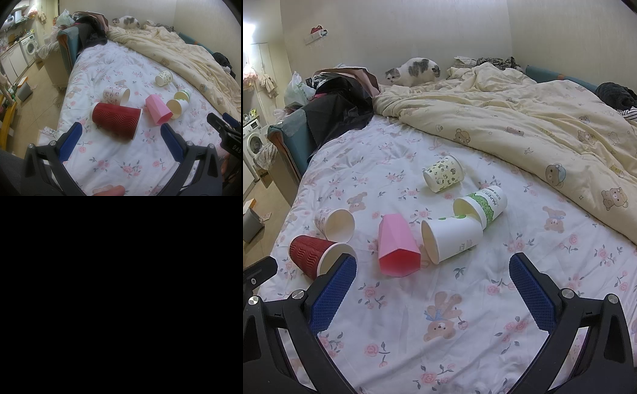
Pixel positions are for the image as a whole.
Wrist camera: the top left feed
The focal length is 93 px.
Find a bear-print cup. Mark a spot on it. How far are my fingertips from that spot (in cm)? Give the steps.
Where the fingertips would meet: pixel (121, 121), depth ~ 13.1 cm
Bear-print cup: pixel (116, 95), depth ~ 27.8 cm
Ahead = object depth - fingertip depth = 27.8 - 13.1 = 14.7 cm
Right of the fingertips ~ -1.5 cm
Down from the fingertips ~ -3.9 cm
Distance = sqrt(ahead**2 + right**2 + down**2) = sqrt(14.7**2 + (-1.5)**2 + (-3.9)**2) = 15.3 cm
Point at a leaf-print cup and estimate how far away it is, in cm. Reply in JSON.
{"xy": [163, 77], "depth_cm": 38.6}
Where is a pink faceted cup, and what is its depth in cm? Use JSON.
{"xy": [158, 110], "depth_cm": 26.0}
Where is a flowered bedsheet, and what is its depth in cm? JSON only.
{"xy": [114, 152], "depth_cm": 21.3}
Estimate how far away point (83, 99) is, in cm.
30.7
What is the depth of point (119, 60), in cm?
52.8
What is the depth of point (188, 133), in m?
0.255
